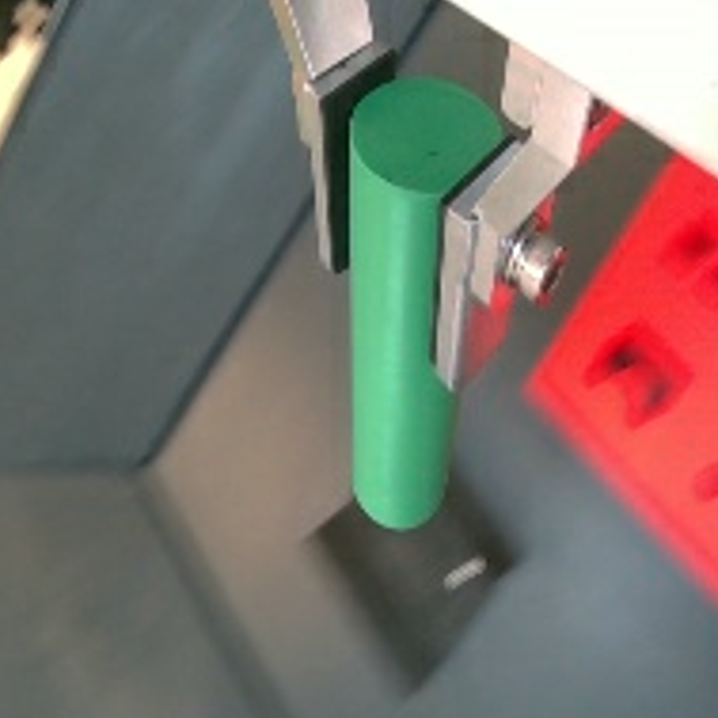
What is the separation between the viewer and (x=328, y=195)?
142 mm

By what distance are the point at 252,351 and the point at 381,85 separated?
0.418 metres

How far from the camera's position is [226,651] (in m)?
0.512

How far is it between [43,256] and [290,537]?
0.901 feet

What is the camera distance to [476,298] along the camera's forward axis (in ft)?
0.391

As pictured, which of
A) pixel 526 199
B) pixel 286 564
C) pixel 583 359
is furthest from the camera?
pixel 286 564

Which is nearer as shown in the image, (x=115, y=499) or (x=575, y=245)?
(x=575, y=245)

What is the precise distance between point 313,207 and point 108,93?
17.4 cm

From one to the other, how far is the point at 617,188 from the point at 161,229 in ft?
1.195

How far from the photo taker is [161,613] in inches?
20.44

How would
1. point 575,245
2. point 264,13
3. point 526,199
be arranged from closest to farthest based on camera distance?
point 526,199, point 575,245, point 264,13

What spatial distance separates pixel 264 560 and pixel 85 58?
0.335 metres

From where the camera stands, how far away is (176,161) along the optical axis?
501mm

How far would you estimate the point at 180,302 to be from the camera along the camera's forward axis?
1.759ft

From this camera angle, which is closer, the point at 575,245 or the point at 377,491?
the point at 377,491

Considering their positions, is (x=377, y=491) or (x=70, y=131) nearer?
(x=377, y=491)

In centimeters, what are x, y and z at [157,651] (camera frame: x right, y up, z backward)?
(-17.3, -18.9, -50.4)

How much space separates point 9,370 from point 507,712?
47.4 cm

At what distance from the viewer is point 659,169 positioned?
0.406 m

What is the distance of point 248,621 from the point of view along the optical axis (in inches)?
20.46

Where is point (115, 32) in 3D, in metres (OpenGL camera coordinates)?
(-0.186, 0.187, -0.469)

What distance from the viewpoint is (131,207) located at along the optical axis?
1.664ft

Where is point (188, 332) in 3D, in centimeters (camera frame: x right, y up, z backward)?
(-15.4, 1.7, -54.5)
